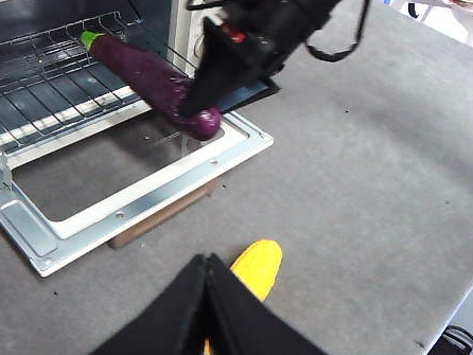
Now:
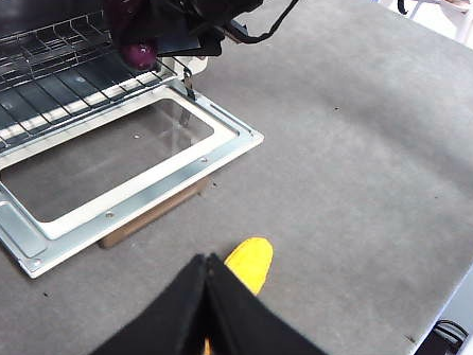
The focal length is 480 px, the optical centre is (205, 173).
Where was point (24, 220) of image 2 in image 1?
[36, 220]
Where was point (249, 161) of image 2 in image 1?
[259, 163]
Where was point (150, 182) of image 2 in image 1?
[160, 183]
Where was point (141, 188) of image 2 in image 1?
[152, 188]
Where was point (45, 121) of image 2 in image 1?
[56, 121]
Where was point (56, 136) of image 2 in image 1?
[68, 136]
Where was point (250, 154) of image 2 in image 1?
[260, 156]
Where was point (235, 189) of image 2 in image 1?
[245, 191]
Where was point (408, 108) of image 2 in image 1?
[419, 112]
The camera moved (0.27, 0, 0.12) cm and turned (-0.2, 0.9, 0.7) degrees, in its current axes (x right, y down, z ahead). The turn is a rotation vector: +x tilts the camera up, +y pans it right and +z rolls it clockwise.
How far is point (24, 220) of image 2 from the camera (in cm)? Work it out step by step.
Match in image 1: (36, 220)
Lens distortion: small
With the camera's turn undone = (36, 220) rotated by (0.2, -0.9, -0.7) degrees = (28, 221)
Shift in x = 28 - 24 = 4 px, too small to triangulate
Depth ≈ 41.7 cm
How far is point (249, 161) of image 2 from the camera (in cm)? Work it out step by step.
Match in image 1: (259, 163)
Lens distortion: small
With the camera's turn undone = (259, 163) rotated by (0.2, -0.9, -0.7) degrees = (251, 161)
Shift in x = 251 - 249 = 2 px, too small to triangulate
Depth ≈ 58.0 cm
